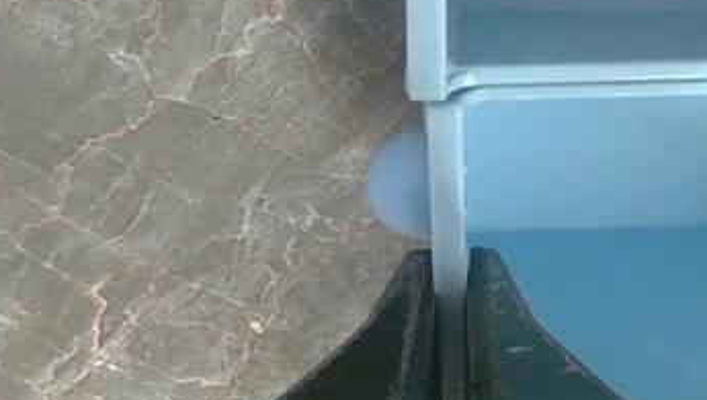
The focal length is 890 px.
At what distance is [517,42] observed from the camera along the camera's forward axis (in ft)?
0.359

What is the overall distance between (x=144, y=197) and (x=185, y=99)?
2.8 cm

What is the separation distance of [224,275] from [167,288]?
1.5 centimetres

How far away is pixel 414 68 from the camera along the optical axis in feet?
0.333

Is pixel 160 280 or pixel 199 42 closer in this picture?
pixel 199 42

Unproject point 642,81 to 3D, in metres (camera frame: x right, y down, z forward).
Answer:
(0.035, -0.014, 0.103)

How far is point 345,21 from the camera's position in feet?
0.591

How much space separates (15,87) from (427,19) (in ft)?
0.404

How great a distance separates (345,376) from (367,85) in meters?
0.104

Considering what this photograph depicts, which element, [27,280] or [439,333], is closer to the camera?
[439,333]

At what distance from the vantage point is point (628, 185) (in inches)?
7.34

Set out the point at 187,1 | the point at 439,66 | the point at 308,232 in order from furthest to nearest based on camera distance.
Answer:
the point at 308,232 → the point at 187,1 → the point at 439,66

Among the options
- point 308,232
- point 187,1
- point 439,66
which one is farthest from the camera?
point 308,232

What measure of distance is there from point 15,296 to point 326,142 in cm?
8.8

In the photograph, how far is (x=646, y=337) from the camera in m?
0.167

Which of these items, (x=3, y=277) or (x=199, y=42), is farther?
(x=3, y=277)

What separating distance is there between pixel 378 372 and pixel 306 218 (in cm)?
11.6

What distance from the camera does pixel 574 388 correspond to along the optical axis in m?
0.086

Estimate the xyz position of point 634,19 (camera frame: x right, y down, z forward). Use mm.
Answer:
(37, -24, 113)

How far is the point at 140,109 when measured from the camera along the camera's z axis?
0.194 metres

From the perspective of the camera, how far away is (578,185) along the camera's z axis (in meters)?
0.187

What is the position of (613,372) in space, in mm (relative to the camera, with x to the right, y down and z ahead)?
(48, 32, 161)

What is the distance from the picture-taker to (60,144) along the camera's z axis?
20.1 cm
